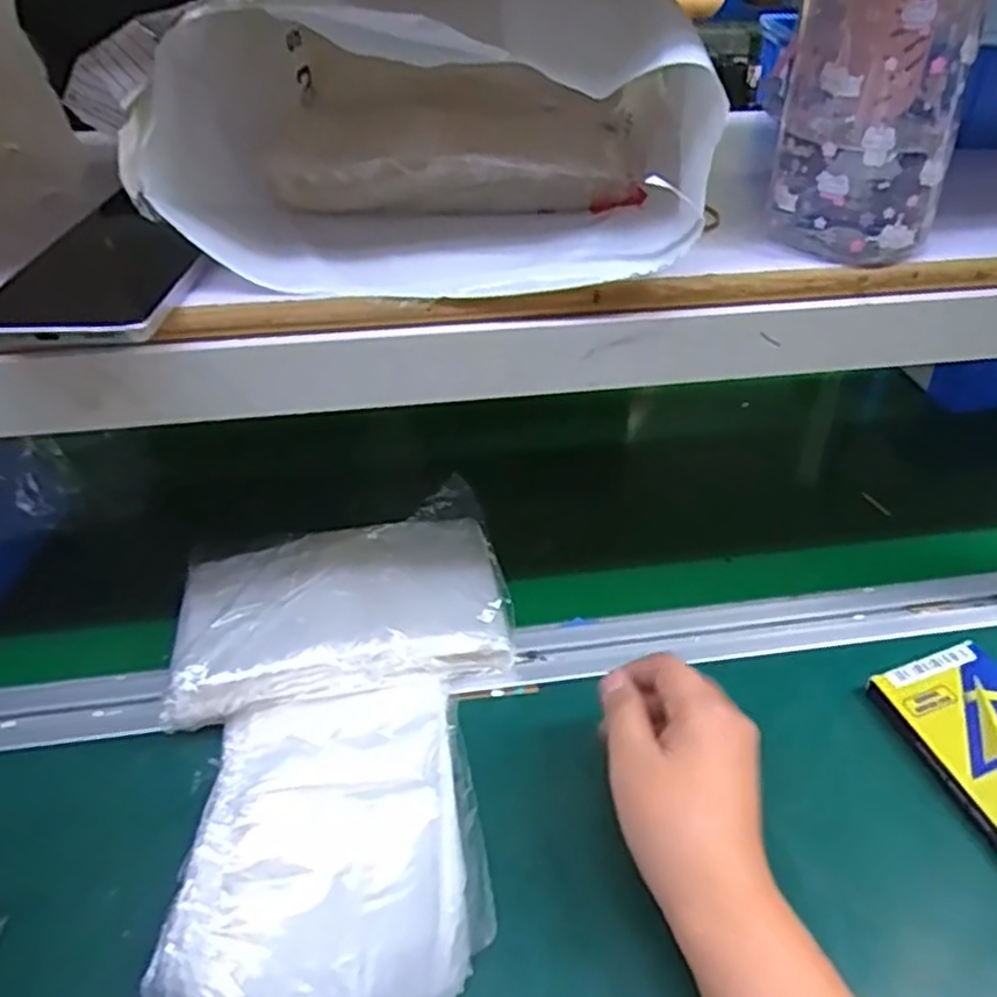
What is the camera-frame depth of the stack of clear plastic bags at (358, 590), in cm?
47.3
